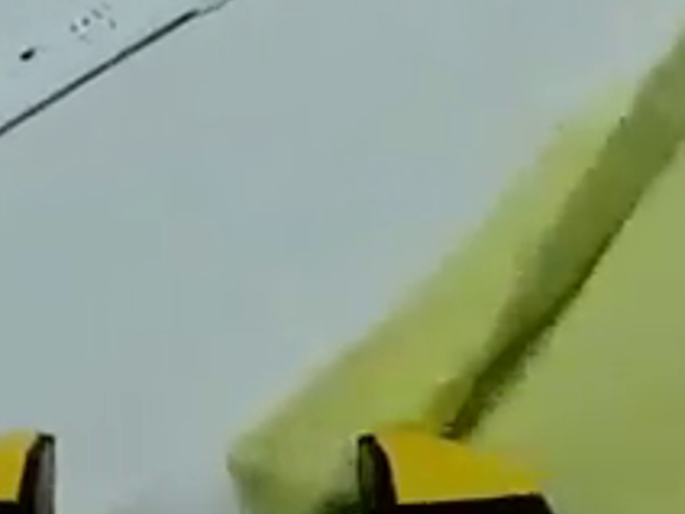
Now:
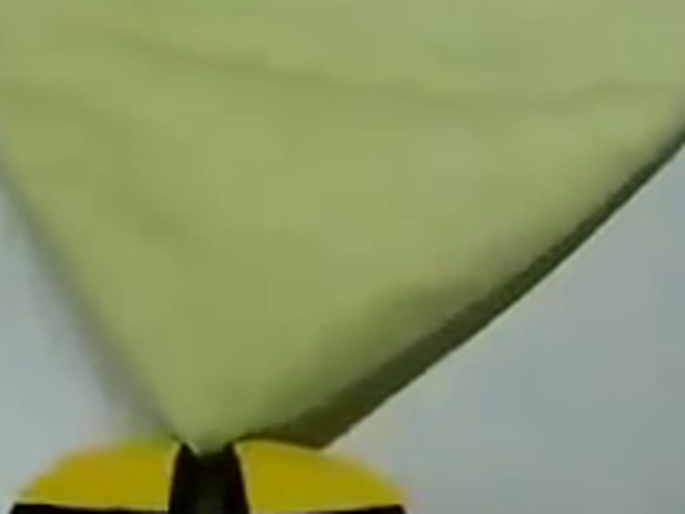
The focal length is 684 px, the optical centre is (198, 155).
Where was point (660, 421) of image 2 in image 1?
out of view
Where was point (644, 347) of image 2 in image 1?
out of view
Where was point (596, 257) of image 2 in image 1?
out of view
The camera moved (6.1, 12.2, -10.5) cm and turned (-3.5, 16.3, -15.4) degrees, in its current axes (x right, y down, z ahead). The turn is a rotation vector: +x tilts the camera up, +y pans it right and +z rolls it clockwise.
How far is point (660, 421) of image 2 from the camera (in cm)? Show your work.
Match in image 1: out of view, so can't triangulate
Depth by eye ≈ 13.2 cm
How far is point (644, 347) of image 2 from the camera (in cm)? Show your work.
Match in image 1: out of view, so can't triangulate
Depth by eye ≈ 14.9 cm
